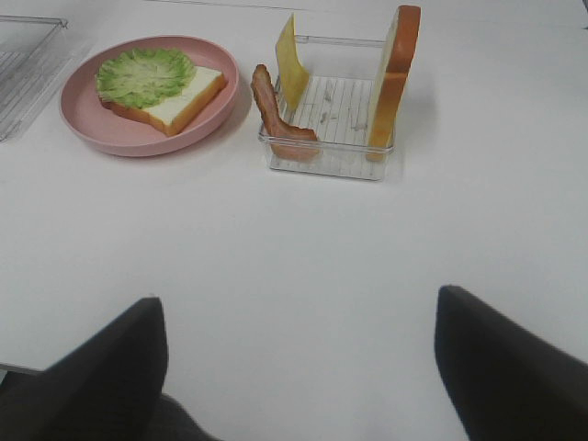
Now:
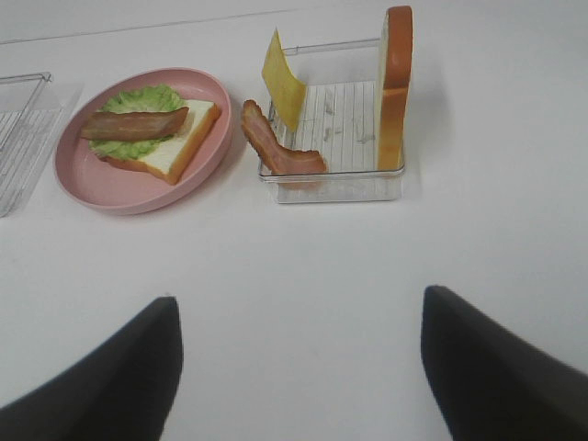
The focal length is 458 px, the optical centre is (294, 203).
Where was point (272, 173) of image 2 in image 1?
[270, 136]
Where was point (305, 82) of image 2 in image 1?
[309, 71]
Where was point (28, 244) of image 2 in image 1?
[19, 169]
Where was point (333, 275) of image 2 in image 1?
[313, 235]
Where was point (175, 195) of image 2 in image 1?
[175, 145]
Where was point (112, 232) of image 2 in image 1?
[106, 171]
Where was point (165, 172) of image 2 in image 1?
[167, 123]
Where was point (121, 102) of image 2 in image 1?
[133, 58]
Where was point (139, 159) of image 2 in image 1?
[143, 109]
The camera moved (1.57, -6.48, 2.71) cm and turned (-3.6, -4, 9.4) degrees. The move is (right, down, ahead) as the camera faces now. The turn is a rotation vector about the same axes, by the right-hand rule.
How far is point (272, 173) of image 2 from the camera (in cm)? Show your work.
Same point in image 1: (270, 136)
Lens distortion: small
Without the rotation = (270, 136) rotated by (3.6, 4, -9.4) degrees = (289, 109)
Parallax in y = 109 − 173 = -64 px
Pixels from centre = 109 − 203 = -94 px
Depth = (focal length × move down − pixels from centre × move ahead) / parallax = (458 × (-6.48) − (-94) × 2.71) / (-64) = (-2967.84 − (-254.74)) / (-64) = -2713.1 / (-64) = 42.4 cm
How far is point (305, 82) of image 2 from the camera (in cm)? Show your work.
Same point in image 1: (309, 71)
Lens distortion: small
Without the rotation = (309, 71) rotated by (3.6, 4, -9.4) degrees = (317, 36)
Parallax in y = 36 − 82 = -46 px
Pixels from centre = 36 − 203 = -167 px
Depth = (focal length × move down − pixels from centre × move ahead) / parallax = (458 × (-6.48) − (-167) × 2.71) / (-46) = (-2967.84 − (-452.57)) / (-46) = -2515.27 / (-46) = 54.7 cm
